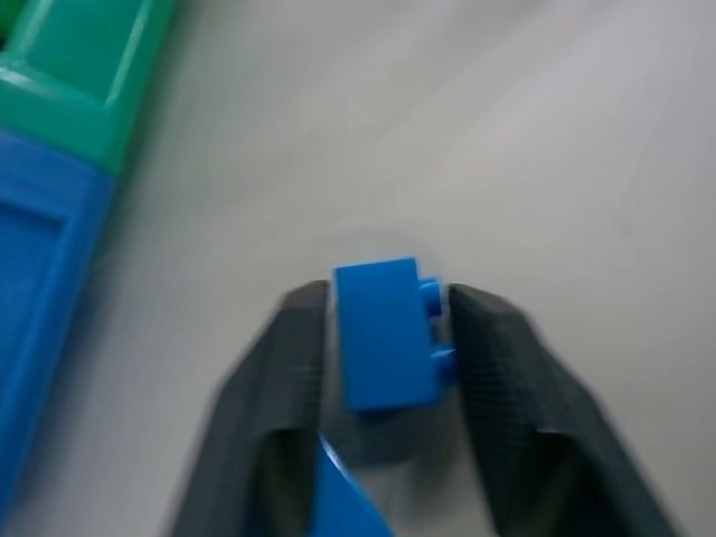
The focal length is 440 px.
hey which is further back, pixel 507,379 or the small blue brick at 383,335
small blue brick at 383,335
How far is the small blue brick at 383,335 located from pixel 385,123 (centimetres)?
6.8
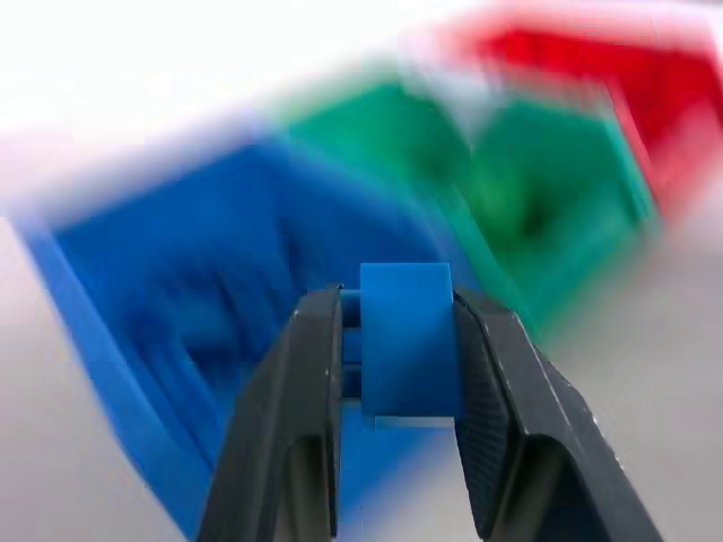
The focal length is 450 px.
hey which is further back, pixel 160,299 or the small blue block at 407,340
pixel 160,299
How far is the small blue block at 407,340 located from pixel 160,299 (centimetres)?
17.2
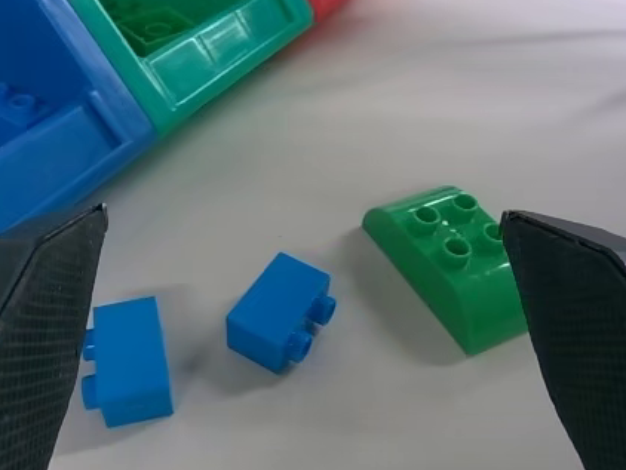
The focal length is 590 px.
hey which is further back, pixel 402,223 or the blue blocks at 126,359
pixel 402,223
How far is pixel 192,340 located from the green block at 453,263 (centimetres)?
8.6
